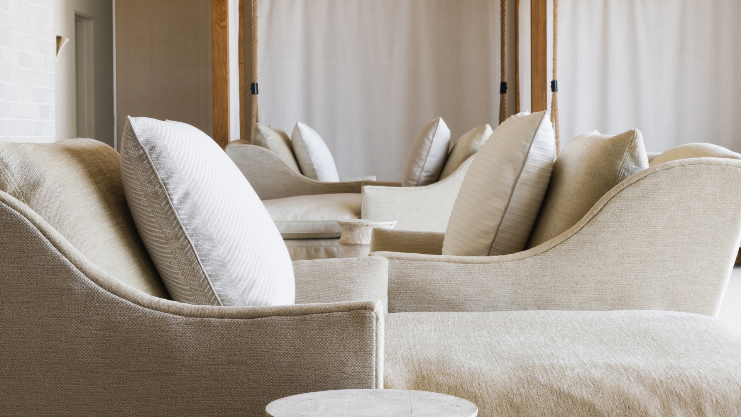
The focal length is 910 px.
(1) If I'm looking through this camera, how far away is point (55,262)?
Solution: 1.93 metres
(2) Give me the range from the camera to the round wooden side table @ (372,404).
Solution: 1.76 metres
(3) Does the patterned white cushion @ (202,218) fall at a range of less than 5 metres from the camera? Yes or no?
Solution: yes
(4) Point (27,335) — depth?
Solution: 1.95 metres
